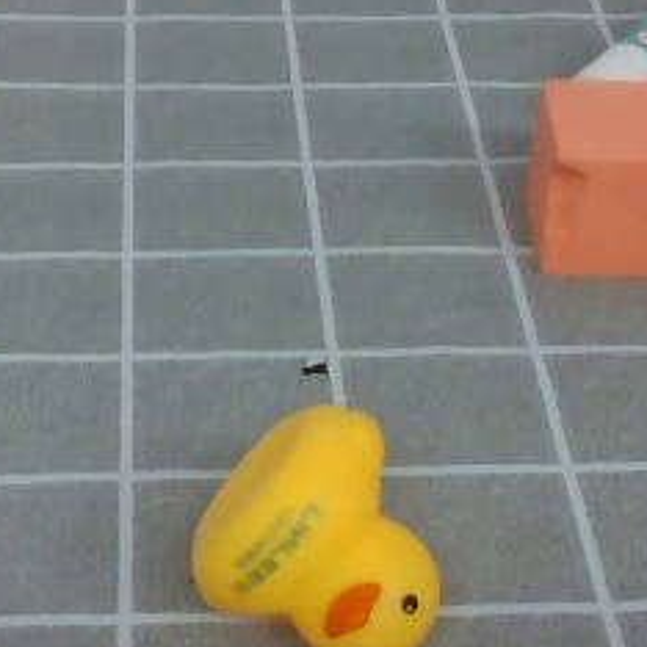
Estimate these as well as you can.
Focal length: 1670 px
how wide would u say the yellow duck at pixel (313, 540) is -> 4.7 centimetres
